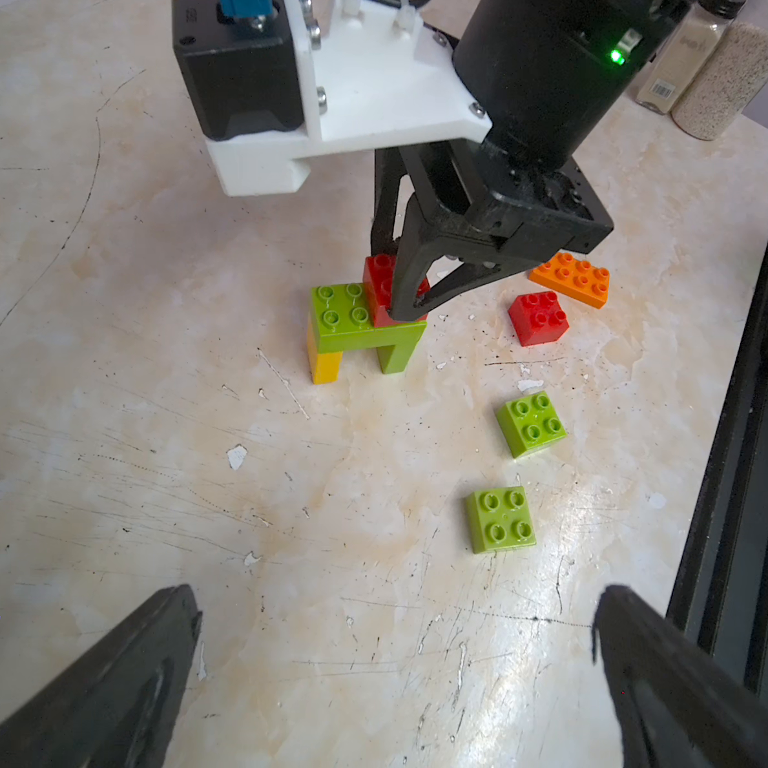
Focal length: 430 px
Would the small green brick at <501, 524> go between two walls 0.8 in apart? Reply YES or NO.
NO.

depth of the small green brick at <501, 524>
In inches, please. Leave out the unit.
9.7

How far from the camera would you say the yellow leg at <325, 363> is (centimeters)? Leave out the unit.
26.5

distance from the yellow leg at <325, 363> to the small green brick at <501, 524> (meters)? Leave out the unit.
0.136

